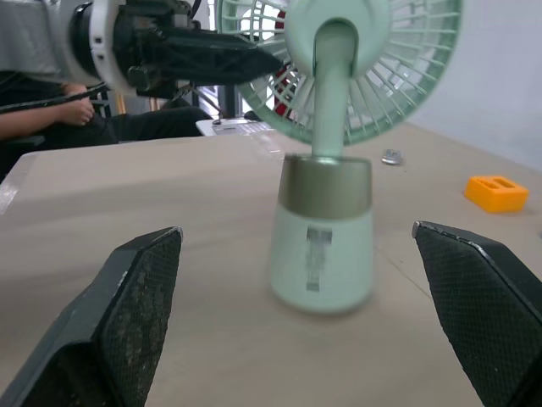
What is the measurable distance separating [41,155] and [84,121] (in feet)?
1.692

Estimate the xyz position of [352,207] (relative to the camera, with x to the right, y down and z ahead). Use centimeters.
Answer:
(5.4, 0.1, 21.6)

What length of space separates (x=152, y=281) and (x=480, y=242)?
0.247 feet

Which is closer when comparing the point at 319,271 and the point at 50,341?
the point at 50,341

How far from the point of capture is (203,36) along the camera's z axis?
0.197 meters

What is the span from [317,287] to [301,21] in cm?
16.5

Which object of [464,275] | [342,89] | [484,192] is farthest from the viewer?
[484,192]

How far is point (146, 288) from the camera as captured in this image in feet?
0.239

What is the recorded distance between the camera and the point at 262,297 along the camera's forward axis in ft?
0.872

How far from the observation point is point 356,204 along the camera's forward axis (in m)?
0.217

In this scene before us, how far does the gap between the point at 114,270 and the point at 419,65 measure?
23.1 centimetres

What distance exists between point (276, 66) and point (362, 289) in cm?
16.5

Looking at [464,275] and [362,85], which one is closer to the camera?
[464,275]

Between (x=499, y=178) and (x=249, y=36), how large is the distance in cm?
37.3

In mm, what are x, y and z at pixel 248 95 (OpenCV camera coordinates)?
(-16, -78, 234)

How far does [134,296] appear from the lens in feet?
0.219

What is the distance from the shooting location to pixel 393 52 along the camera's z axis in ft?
0.721

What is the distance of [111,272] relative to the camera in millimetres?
67

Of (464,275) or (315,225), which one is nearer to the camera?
(464,275)

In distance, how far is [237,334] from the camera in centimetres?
23.4

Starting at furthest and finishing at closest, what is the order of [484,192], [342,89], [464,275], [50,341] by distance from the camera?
[484,192] → [342,89] → [464,275] → [50,341]

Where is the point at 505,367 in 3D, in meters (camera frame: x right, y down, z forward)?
(0.046, 0.031, 0.064)

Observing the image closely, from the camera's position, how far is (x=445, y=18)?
0.207 m
